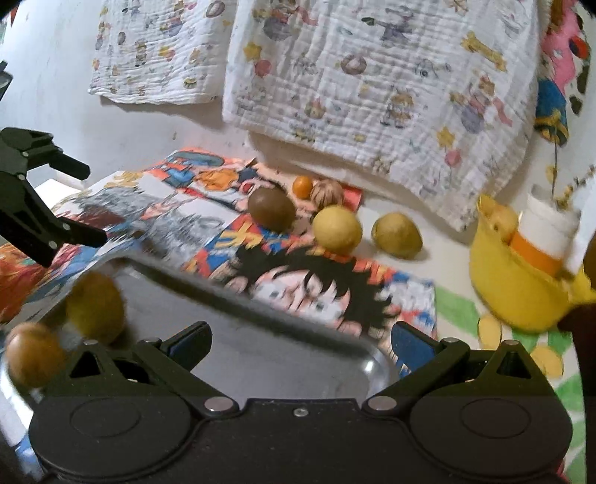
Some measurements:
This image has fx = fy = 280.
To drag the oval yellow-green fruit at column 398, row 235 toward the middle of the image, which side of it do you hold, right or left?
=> left
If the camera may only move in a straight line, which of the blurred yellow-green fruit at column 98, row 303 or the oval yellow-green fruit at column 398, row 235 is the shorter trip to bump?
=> the blurred yellow-green fruit
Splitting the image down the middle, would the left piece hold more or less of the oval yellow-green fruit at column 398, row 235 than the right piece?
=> less
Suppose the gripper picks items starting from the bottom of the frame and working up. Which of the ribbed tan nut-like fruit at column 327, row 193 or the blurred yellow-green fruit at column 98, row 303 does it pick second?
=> the ribbed tan nut-like fruit
